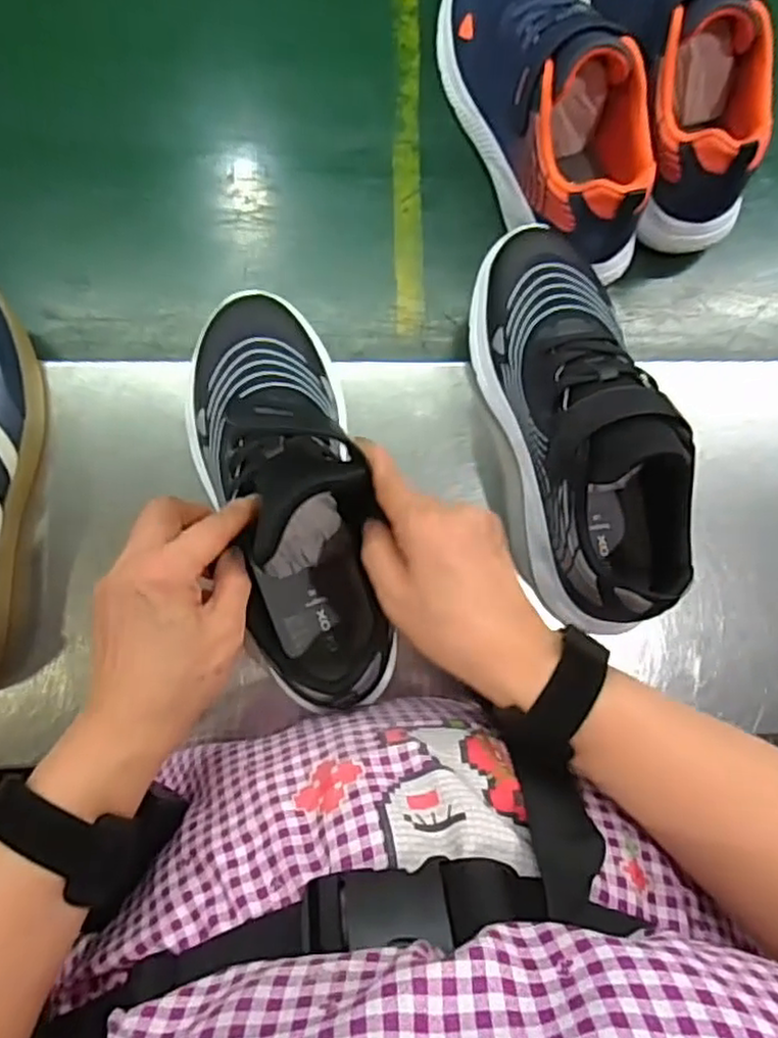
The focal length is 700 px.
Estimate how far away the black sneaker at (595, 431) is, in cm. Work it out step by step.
Edges: (536, 227), (638, 625)
Actual size parallel to the image plane ≈ 25.7 cm
Size in the image = √((638 - 536)² + (625 - 227)²) = 411 px
Distance = focal length · actual size / size in the image = 700 · 25.7 / 411 = 43.8 cm
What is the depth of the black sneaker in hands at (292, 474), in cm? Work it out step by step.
Edges: (231, 296), (360, 705)
Actual size parallel to the image plane ≈ 24.1 cm
Size in the image = √((360 - 231)² + (705 - 296)²) = 429 px
Distance = focal length · actual size / size in the image = 700 · 24.1 / 429 = 39.3 cm
